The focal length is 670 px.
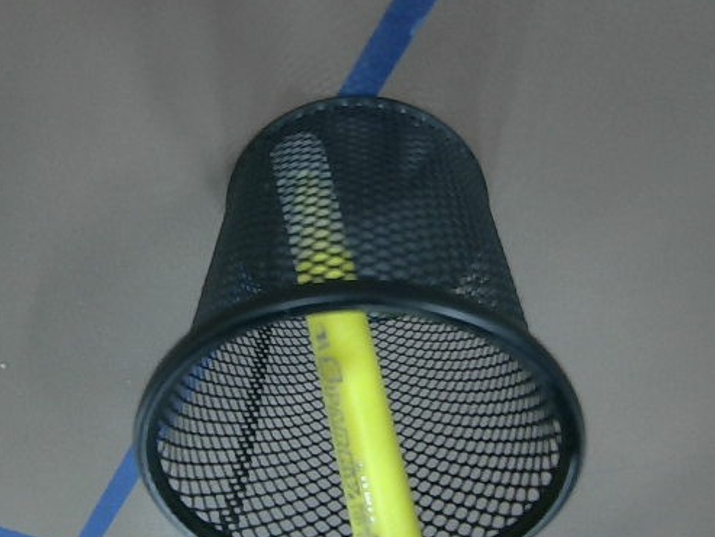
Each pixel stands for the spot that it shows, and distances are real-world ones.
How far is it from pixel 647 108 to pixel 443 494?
0.120 m

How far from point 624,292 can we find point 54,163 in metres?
0.188

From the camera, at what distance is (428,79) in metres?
0.187

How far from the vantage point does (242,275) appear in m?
0.136

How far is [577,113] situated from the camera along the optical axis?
193 mm

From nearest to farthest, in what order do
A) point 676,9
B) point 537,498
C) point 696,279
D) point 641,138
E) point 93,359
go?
point 537,498 → point 676,9 → point 641,138 → point 696,279 → point 93,359

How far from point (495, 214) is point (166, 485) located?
127 mm

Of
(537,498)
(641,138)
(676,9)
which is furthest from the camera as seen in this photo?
(641,138)

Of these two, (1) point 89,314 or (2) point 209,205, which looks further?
(1) point 89,314

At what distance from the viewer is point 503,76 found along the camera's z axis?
0.612 ft

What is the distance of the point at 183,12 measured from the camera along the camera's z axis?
0.176 metres

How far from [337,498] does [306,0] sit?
12.9cm

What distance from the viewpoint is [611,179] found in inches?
8.07

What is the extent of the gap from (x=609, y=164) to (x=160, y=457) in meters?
0.150

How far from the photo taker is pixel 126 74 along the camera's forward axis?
0.186 meters

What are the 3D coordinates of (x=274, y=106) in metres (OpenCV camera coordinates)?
(-0.024, -0.046, 0.191)

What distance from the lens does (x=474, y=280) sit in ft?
0.440

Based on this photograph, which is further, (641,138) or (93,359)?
(93,359)

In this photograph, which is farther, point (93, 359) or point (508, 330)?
point (93, 359)

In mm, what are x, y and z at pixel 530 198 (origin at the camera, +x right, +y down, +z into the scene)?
(53, -22, 209)

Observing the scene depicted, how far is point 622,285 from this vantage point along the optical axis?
228mm

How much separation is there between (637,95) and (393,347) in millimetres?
104

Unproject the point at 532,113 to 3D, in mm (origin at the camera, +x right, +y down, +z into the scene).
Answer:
(50, -44, 193)
